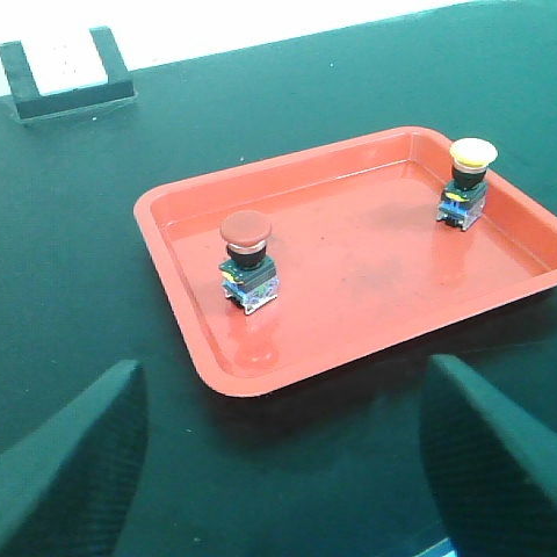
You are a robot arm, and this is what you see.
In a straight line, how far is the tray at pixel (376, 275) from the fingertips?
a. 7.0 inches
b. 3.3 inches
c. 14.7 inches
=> c
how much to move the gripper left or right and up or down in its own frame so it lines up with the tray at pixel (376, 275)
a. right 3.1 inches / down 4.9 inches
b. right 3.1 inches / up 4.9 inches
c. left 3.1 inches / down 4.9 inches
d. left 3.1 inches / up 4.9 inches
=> a
